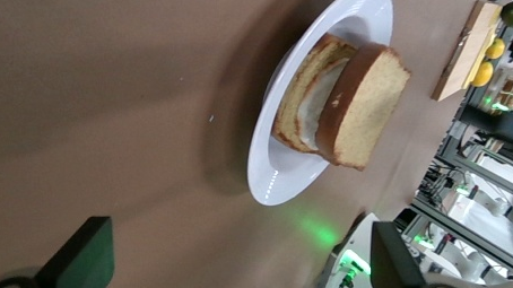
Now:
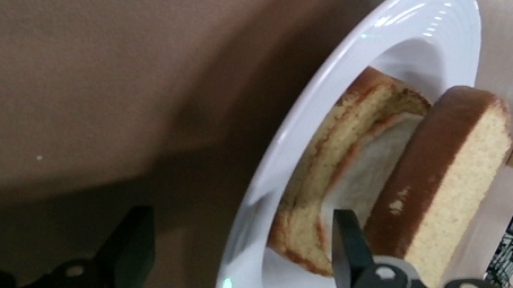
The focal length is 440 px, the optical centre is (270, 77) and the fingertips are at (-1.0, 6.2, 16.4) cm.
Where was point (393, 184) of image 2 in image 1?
[333, 93]
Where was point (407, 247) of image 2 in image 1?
[340, 124]
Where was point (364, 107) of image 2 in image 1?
[322, 55]
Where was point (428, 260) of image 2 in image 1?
[355, 135]
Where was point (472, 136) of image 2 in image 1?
[373, 67]
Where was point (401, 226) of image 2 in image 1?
[338, 112]
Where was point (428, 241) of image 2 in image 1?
[353, 123]
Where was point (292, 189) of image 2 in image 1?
[284, 99]
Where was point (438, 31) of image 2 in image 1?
[364, 10]
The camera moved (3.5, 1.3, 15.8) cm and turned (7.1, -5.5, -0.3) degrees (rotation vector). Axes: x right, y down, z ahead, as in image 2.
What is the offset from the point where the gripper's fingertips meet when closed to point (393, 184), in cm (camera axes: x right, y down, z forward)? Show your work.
Same point in image 1: (333, 93)
Lens distortion: small
Without the rotation = (333, 93) rotated by (-7.1, 5.5, 0.3) degrees = (378, 149)
Parallax in y = 149 - 184 = -35 px
Pixels from centre = 149 - 77 = 72 px
Depth = (focal length * move down - pixels from centre * move ahead) / parallax = (440 * 1.3 - 72 * 15.8) / (-35) = (572 - 1137.6) / (-35) = -565.6 / (-35) = 16.2 cm
Right of the camera = (x - centre x) * depth / focal length = (393 - 270) * 16.2 / 440 = 4.5 cm
Down from the camera = (y - centre y) * depth / focal length = (184 - 77) * 16.2 / 440 = 3.9 cm
From the fingertips = (right, down, depth) - fingertips = (4.5, 3.9, 16.2) - (-1.0, 6.2, 16.4) = (5.5, -2.3, -0.2) cm
If I closed now, would that point be between the fingertips? no
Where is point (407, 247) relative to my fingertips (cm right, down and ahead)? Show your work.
Same point in image 1: (340, 124)
Lens distortion: small
Without the rotation = (340, 124) rotated by (-7.1, 5.5, 0.3) degrees = (386, 182)
Parallax in y = 182 - 247 = -65 px
Pixels from centre = 182 - 77 = 105 px
Depth = (focal length * move down - pixels from centre * move ahead) / parallax = (440 * 1.3 - 105 * 15.8) / (-65) = (572 - 1659) / (-65) = -1087 / (-65) = 16.7 cm
Right of the camera = (x - centre x) * depth / focal length = (407 - 270) * 16.7 / 440 = 5.2 cm
Down from the camera = (y - centre y) * depth / focal length = (247 - 77) * 16.7 / 440 = 6.5 cm
From the fingertips = (right, down, depth) - fingertips = (5.2, 6.5, 16.7) - (-1.0, 6.2, 16.4) = (6.2, 0.3, 0.3) cm
If I closed now, would that point be between the fingertips? no
